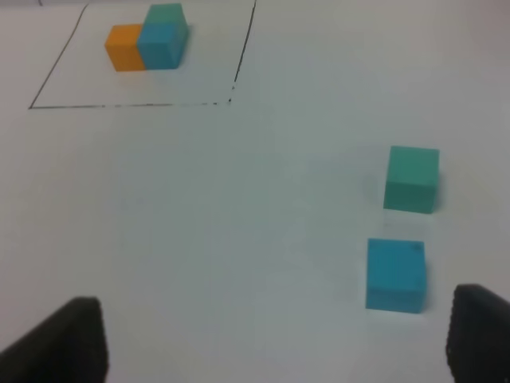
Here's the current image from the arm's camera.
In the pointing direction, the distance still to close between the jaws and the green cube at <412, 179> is 10.4 in.
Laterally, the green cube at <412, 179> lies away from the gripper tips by 5.2 in right.
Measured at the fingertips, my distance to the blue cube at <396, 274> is 9.9 in.
